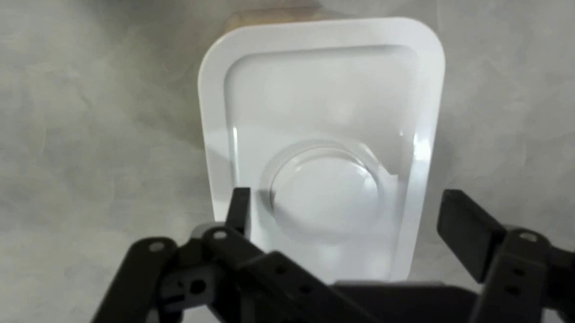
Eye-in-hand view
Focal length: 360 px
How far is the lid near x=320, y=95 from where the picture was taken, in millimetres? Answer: about 175 mm
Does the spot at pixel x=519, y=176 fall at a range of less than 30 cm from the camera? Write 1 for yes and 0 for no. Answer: 0
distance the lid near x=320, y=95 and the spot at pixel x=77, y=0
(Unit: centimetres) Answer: about 21.5 cm
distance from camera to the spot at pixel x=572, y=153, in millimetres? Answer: about 389 mm
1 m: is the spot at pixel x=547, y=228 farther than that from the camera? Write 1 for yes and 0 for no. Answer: 0
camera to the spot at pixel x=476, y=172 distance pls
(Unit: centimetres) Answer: about 38.4 cm
